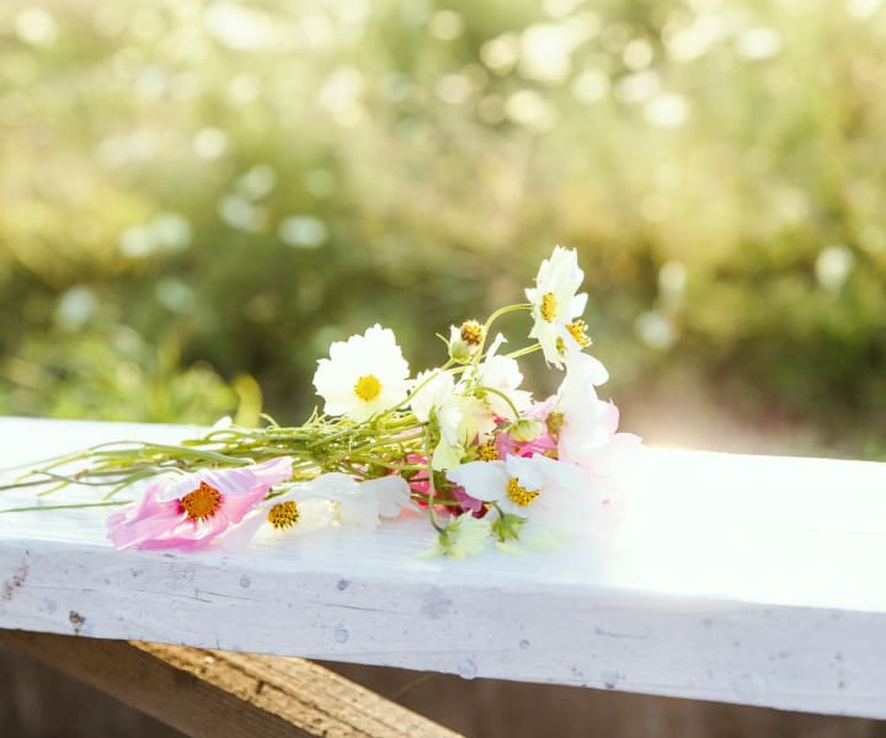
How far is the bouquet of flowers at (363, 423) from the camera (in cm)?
94.5
